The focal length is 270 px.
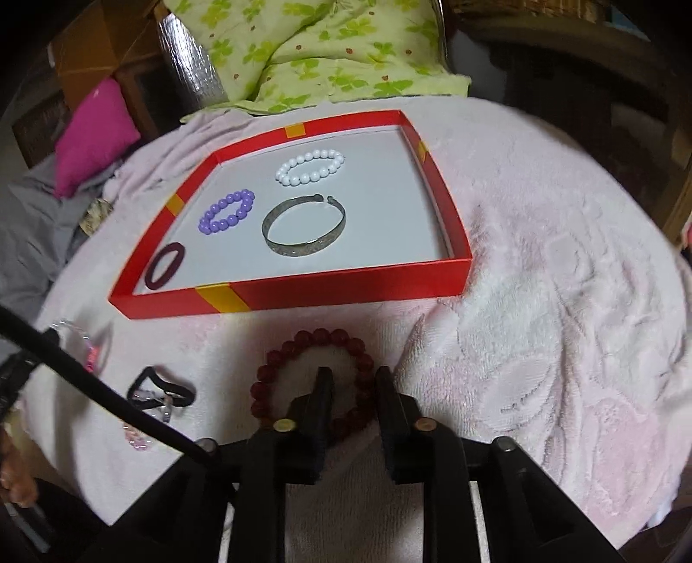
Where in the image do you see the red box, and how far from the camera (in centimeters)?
(346, 283), 13.3 centimeters

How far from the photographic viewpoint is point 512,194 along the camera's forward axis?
194 millimetres

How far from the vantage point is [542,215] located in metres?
0.174

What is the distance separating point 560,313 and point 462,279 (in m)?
0.071

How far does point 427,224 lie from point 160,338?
21.3 cm

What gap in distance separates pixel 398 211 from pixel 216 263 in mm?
143

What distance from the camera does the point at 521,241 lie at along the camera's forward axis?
16.1cm

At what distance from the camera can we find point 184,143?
423 mm

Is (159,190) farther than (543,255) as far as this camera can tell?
Yes

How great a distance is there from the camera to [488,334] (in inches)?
4.96

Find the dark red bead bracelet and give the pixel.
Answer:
(312, 340)

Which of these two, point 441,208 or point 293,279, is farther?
point 441,208

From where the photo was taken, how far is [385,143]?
0.257 m

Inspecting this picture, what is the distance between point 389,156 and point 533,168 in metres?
0.167

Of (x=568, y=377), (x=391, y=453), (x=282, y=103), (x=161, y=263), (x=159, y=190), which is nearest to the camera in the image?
(x=391, y=453)

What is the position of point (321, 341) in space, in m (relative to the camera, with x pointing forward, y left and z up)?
(0.137, 0.015, -0.019)

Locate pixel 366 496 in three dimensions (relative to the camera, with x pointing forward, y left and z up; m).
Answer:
(0.096, -0.007, -0.084)

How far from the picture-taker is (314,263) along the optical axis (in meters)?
0.167

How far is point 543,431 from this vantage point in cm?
9.3
